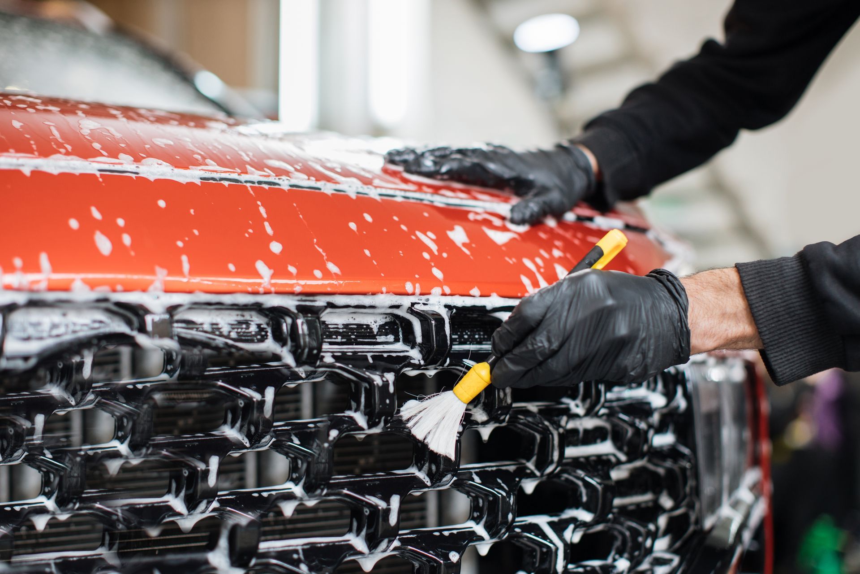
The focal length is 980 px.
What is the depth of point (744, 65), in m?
1.25
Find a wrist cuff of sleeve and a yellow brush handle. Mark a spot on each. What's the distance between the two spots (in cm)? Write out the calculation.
Wrist cuff of sleeve: at (789, 319), depth ≈ 86.3 cm
Yellow brush handle: at (483, 368), depth ≈ 75.4 cm
Offset across the image ≈ 27.7 cm
Depth offset = 86.3 − 75.4 = 10.9 cm
Distance = √(offset across the image² + depth offset²) = √(27.7² + 10.9²) = 29.8 cm
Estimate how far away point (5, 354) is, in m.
0.61
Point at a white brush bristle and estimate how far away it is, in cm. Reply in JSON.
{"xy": [435, 421], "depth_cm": 75.1}
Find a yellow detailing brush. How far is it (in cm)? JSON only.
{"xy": [477, 379], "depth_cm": 75.1}
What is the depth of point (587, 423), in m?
0.86
